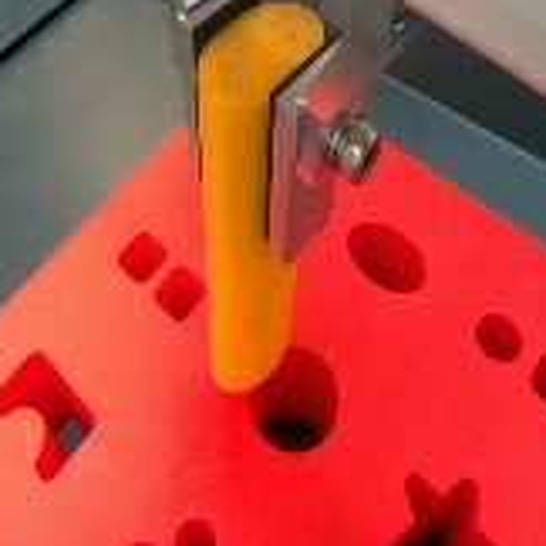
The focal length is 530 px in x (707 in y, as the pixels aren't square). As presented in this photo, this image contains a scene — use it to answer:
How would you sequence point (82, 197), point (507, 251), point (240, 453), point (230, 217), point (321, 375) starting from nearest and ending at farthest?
point (230, 217) < point (240, 453) < point (321, 375) < point (507, 251) < point (82, 197)

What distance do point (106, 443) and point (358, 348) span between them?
0.347ft

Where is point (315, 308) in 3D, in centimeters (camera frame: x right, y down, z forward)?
(1.8, 1.2, 23.0)

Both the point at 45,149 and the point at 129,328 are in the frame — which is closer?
the point at 129,328

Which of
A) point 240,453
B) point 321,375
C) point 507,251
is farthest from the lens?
point 507,251

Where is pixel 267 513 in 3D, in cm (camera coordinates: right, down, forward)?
(-0.2, 6.5, 18.9)

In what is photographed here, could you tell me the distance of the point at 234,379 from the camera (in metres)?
0.190

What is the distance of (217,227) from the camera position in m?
0.144

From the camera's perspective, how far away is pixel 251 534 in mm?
185

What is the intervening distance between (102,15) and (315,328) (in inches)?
11.78

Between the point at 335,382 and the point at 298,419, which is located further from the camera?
the point at 298,419

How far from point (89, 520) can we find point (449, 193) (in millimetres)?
195

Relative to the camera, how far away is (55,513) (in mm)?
187

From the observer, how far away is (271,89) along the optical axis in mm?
118

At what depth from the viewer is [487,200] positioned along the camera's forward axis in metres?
0.325

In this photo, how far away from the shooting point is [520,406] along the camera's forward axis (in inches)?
8.27

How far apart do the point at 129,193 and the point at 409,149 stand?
0.182 metres

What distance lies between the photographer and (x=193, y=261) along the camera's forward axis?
0.790 feet

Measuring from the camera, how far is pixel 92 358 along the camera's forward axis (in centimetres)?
21.7

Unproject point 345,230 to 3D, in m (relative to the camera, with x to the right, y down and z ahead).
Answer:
(0.033, -0.015, 0.249)

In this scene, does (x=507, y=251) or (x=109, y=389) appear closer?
(x=109, y=389)

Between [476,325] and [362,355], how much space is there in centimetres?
5.0

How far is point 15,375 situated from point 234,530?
10.6 centimetres
